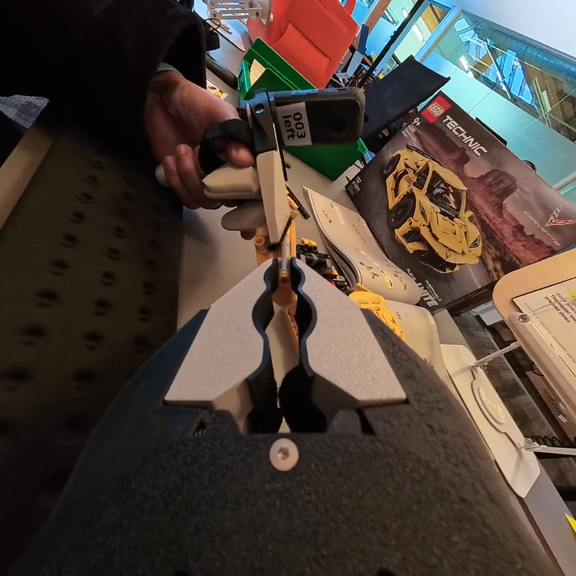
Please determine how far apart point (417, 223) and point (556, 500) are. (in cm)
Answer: 52.8 centimeters.
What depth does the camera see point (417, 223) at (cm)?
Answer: 51.0 centimeters.
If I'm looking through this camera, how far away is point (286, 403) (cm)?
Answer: 19.4 centimeters.
